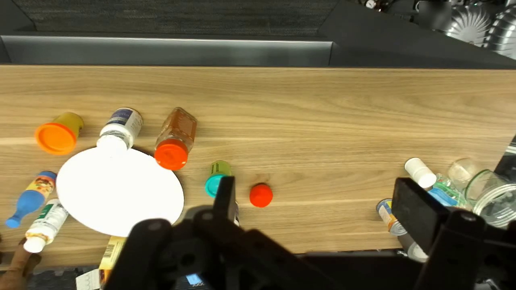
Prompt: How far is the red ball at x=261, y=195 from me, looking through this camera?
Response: 54.8 cm

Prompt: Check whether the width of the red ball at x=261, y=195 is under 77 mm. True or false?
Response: true

